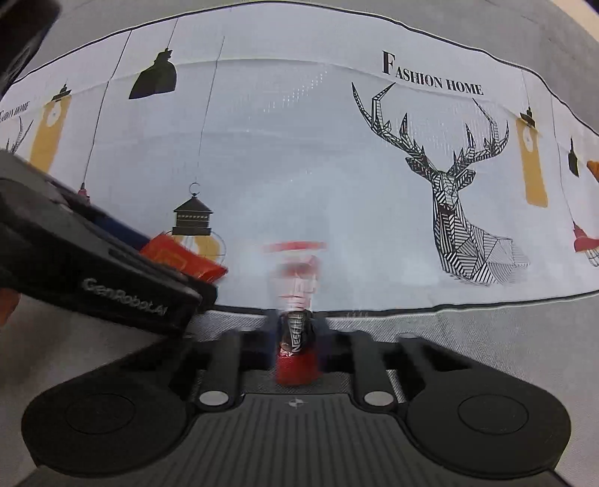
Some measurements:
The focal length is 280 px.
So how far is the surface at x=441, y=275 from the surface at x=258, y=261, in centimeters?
about 14.4 centimeters
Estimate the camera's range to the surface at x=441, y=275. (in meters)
about 0.208 meters
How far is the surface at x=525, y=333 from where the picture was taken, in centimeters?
about 15.7 centimeters
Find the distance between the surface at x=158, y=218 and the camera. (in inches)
about 8.3 inches
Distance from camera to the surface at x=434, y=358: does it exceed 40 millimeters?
yes
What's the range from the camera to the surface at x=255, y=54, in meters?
about 0.230 meters
